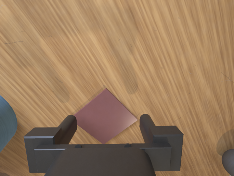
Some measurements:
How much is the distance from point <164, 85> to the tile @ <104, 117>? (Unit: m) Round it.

Roughly 0.08 meters

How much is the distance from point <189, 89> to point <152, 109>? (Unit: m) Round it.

Roughly 0.05 meters

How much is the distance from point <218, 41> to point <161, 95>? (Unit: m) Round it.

Roughly 0.08 meters

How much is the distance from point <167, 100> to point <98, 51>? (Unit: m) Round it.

Roughly 0.11 meters

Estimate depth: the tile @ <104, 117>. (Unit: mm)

Roughly 175 millimeters

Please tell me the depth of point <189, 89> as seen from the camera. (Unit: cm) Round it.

Roughly 17 centimeters

